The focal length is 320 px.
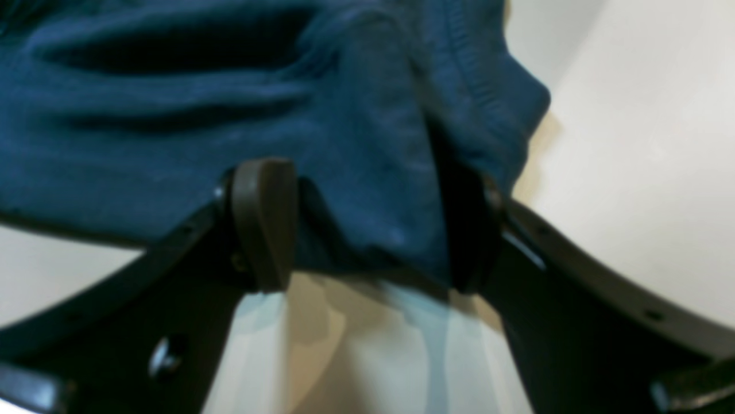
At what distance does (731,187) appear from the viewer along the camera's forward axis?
0.122m

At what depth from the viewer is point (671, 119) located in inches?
5.07

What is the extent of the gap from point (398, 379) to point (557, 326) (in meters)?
0.064

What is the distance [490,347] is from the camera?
0.366ft

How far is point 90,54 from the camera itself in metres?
0.124

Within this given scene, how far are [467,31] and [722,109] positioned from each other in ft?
0.382

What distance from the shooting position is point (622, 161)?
4.86 inches

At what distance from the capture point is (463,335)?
0.371 ft

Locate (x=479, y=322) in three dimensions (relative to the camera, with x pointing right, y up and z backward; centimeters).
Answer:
(4.0, -4.2, -11.4)

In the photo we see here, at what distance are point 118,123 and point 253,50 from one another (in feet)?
0.195

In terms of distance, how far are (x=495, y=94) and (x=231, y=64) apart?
0.104m

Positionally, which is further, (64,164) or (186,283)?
(64,164)

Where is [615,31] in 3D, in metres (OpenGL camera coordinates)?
(0.112, 0.080, -0.141)

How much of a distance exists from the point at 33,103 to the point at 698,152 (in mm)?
267

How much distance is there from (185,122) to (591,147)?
0.161 m

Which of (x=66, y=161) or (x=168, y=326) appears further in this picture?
(x=66, y=161)

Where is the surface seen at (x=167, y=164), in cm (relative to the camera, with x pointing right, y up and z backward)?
(-7.7, 1.7, -12.0)

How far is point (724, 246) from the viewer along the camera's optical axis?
115 mm

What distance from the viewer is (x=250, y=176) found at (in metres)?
0.080

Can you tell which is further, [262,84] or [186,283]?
[262,84]

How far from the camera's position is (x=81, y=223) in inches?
4.51
